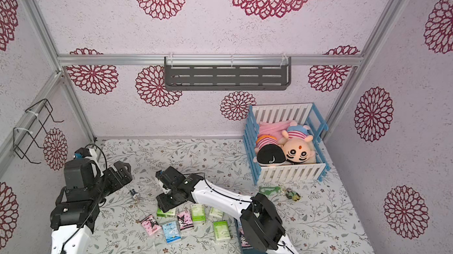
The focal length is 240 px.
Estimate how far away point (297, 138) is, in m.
1.046
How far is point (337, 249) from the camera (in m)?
0.877
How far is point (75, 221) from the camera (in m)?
0.489
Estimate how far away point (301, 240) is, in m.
0.907
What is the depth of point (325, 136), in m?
1.252
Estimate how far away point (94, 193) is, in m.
0.591
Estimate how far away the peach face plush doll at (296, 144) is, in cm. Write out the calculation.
Real size ≈ 17.5 cm
Opposite edges: (296, 124), (296, 163)
Size in the image = 163 − 124 = 39 px
Depth = focal length × real size ÷ size in the image = 240 × 17.5 ÷ 39 = 107.7 cm
